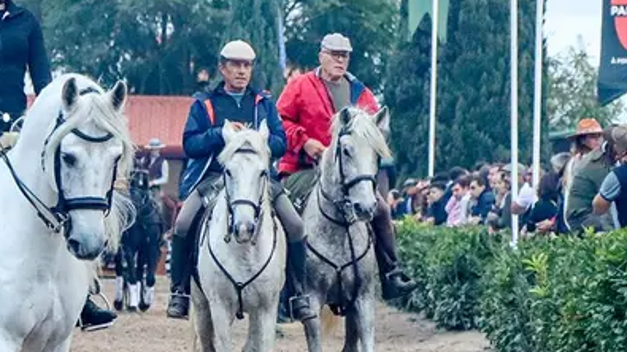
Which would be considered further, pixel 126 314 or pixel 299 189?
pixel 126 314

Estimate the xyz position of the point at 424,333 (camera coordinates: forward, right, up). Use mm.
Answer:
(24451, 1336, -1901)

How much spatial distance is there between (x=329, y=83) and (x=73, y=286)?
19.0 feet

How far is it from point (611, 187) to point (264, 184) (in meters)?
4.30

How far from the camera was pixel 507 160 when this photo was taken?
1589 inches

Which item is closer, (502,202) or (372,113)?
(372,113)

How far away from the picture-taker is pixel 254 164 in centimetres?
1255

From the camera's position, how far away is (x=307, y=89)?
14326 mm

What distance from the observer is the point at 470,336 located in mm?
22391

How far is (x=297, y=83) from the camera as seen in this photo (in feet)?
47.4

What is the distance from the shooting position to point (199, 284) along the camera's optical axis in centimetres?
1377

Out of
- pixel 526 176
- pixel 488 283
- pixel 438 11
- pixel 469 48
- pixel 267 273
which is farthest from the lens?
pixel 469 48

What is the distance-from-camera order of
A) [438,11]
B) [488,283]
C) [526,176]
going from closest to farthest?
1. [488,283]
2. [526,176]
3. [438,11]

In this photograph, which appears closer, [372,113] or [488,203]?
[372,113]

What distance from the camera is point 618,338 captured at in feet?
42.2

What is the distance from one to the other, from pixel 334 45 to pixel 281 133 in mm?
1189

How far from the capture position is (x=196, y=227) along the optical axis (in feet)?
45.4

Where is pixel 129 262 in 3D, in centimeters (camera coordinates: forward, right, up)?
(2898, -264, -124)

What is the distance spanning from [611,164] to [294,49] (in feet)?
191

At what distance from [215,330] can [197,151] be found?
1192 millimetres

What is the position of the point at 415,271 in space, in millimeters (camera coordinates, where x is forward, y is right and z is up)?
(27124, 1354, -1282)

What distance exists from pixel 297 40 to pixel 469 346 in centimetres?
5398

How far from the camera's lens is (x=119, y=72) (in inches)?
2936
